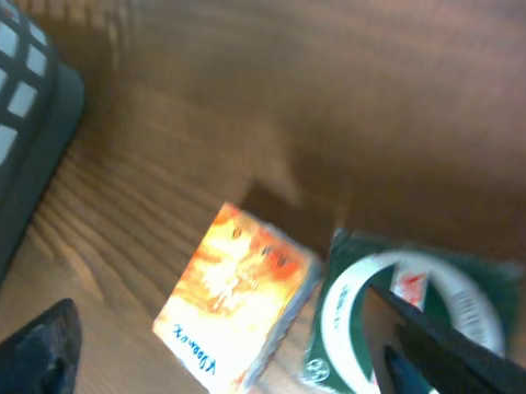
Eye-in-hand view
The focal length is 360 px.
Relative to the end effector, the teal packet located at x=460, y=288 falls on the right.
